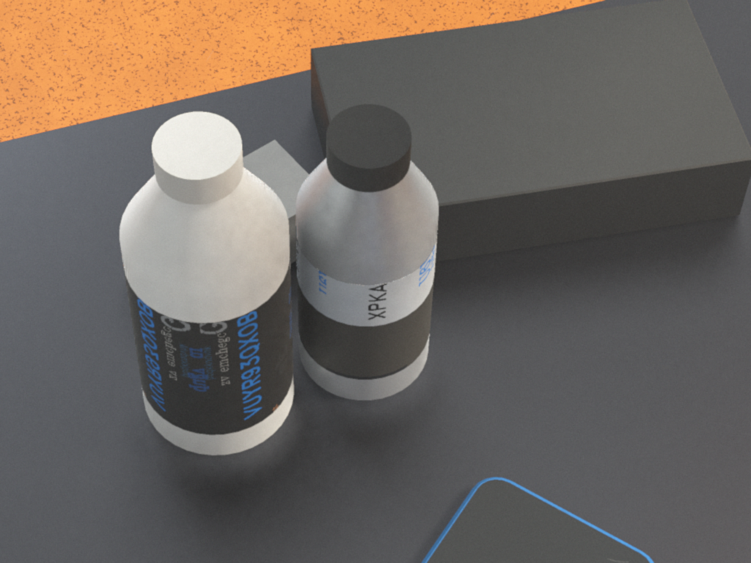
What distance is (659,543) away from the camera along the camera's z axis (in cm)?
69.2

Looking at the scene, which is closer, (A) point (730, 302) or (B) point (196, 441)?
(B) point (196, 441)

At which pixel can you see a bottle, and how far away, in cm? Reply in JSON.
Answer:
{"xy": [365, 258], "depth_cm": 65.4}

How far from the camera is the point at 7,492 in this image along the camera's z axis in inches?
27.54

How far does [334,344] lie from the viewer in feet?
2.30

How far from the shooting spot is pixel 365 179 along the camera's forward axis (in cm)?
63.5

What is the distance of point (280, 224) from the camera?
2.104 ft

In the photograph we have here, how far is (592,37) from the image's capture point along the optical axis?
2.613ft

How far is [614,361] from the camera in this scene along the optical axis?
0.74 meters

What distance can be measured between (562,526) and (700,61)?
0.739ft

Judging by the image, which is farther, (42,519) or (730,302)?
(730,302)

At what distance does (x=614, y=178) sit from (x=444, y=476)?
0.474 feet

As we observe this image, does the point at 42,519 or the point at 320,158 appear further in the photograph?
the point at 320,158

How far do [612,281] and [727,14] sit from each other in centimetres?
17.2

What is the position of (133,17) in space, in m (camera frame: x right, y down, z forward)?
(-0.251, -0.273, 1.890)

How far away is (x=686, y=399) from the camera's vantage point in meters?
0.73

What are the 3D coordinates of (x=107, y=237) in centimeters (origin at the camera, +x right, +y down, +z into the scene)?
(-11.4, -1.9, 77.4)

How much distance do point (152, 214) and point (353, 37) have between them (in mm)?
1277
